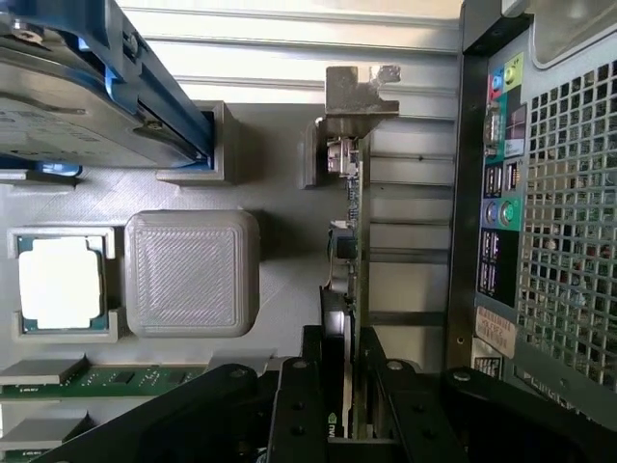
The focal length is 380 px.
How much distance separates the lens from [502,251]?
7.63 inches

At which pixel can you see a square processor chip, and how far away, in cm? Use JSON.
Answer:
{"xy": [61, 281], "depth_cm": 20.6}

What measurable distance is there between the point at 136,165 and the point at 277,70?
0.323 ft

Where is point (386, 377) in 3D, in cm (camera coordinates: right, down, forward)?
(2.1, 3.9, 10.4)

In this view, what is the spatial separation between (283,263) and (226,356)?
2.58 inches

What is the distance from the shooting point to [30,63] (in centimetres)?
7.9

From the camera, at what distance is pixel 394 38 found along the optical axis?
22.7 cm

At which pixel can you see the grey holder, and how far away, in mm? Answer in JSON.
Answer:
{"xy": [193, 275], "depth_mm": 82}

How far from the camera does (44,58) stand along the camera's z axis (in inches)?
3.11

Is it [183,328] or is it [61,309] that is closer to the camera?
[183,328]

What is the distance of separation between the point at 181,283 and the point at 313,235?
0.484 ft

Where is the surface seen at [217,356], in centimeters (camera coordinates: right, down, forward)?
(-5.4, 7.2, 22.7)

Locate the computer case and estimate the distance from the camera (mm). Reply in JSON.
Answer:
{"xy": [568, 194], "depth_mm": 149}

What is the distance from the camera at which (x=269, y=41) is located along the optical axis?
22.5cm

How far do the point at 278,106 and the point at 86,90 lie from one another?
0.14 metres

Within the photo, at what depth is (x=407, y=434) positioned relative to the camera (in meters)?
0.07

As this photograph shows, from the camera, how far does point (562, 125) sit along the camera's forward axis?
15.3 cm

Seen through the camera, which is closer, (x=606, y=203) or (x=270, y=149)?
(x=606, y=203)

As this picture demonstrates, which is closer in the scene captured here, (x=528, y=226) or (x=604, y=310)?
(x=604, y=310)

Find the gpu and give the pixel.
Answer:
(353, 212)

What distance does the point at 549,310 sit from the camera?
0.16 m
